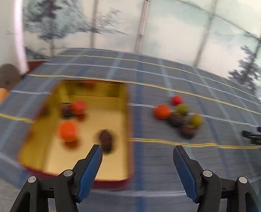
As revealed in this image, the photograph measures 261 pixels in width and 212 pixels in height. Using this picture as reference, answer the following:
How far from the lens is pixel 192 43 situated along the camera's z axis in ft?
2.871

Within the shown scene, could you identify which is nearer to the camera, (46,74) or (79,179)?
(79,179)

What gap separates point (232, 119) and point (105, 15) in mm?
1160

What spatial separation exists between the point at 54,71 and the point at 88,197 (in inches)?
17.91

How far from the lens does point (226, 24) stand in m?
0.672

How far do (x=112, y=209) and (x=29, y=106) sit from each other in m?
0.317

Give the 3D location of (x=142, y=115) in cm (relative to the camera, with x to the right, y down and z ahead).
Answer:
(3.0, 2.2, 31.6)

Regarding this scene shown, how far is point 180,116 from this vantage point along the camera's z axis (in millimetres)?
292

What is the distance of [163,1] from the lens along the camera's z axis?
698mm

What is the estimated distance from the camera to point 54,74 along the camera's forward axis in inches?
16.67

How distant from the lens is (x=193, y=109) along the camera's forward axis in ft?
1.200

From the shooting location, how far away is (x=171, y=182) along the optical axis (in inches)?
7.56

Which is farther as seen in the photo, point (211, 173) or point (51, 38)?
point (51, 38)

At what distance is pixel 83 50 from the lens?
2.133 ft

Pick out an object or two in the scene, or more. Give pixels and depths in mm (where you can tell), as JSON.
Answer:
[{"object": "gold tray", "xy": [125, 121]}, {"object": "red fruit", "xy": [78, 107], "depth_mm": 271}]

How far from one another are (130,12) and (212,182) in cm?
108.7

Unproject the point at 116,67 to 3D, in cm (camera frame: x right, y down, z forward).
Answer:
(-5.6, -15.2, 50.6)
